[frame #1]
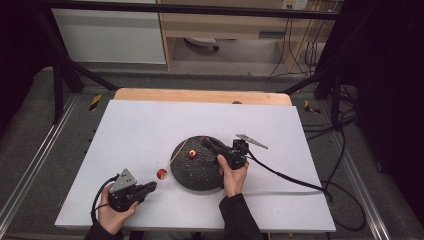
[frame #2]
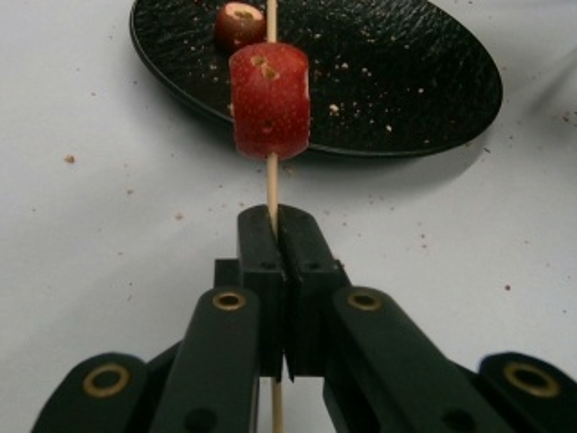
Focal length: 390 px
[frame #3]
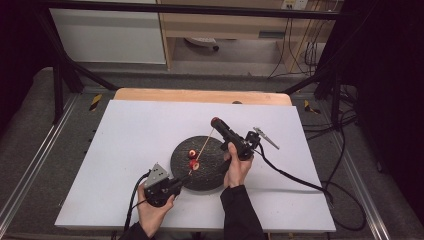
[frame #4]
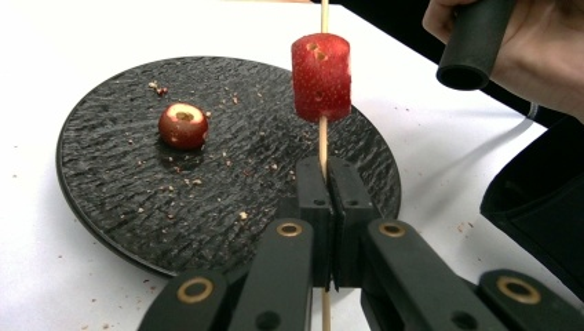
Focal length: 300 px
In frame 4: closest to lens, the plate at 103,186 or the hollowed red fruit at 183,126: The plate
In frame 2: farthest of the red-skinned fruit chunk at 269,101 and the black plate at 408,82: The black plate
